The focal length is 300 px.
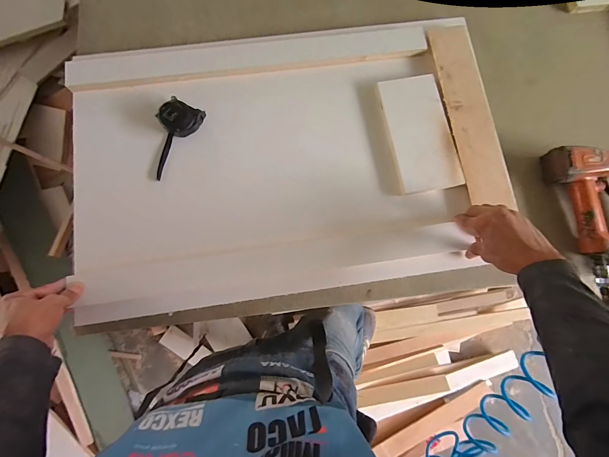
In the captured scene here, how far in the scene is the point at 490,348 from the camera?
122.7 cm

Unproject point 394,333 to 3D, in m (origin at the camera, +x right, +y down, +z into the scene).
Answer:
(0.349, 0.405, 1.159)

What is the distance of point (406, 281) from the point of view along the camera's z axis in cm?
52.6

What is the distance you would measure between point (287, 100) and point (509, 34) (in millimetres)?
474

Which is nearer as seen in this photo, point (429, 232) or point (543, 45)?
point (429, 232)

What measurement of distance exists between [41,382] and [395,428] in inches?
46.09

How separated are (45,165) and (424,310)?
1.467m

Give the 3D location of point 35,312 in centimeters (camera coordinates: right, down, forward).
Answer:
(-34.8, 10.9, 38.8)

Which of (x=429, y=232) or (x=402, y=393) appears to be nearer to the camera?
(x=429, y=232)

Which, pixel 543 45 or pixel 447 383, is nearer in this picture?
pixel 543 45

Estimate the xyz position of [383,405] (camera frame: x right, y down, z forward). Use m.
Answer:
(0.305, 0.680, 1.151)

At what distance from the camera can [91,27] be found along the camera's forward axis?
0.579 metres

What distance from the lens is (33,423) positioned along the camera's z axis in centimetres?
33.9

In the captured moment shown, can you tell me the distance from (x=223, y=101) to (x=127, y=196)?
0.779 feet

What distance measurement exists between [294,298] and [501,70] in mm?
612

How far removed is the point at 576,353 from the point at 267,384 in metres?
0.356

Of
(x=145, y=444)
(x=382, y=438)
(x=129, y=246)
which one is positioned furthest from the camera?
(x=382, y=438)

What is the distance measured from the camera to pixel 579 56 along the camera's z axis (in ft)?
1.963

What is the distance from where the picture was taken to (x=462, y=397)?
1.169 m

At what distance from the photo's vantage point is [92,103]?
20.50 inches

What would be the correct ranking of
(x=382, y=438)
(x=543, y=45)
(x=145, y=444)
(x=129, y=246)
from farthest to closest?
1. (x=382, y=438)
2. (x=543, y=45)
3. (x=129, y=246)
4. (x=145, y=444)

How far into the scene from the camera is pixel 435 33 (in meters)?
0.563

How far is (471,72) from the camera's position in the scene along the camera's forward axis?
0.565 m
